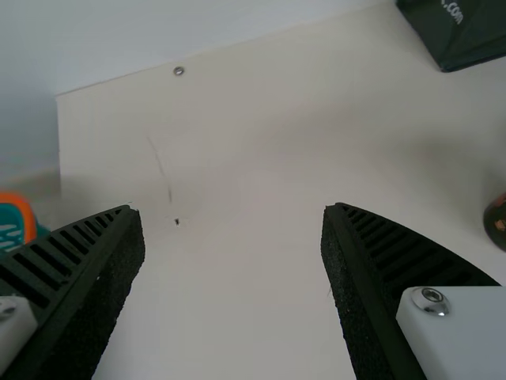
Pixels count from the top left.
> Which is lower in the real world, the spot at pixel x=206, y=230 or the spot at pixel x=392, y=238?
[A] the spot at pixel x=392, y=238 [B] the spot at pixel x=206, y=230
[B] the spot at pixel x=206, y=230
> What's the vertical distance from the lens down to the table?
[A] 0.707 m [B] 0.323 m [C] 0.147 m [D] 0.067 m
[B] 0.323 m
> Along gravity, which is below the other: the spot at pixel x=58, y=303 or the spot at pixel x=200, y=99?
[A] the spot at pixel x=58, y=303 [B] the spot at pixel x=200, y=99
[B] the spot at pixel x=200, y=99
